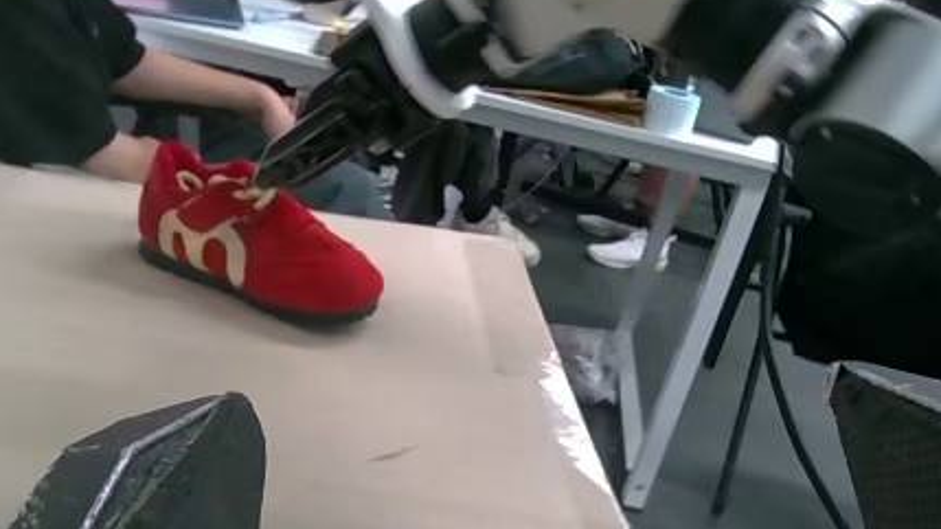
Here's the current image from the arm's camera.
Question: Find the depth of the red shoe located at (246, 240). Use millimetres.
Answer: Approximately 482 mm.

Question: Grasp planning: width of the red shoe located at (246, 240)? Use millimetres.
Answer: The red shoe located at (246, 240): about 63 mm.

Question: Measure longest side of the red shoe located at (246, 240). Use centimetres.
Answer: It measures roughly 14.7 cm.

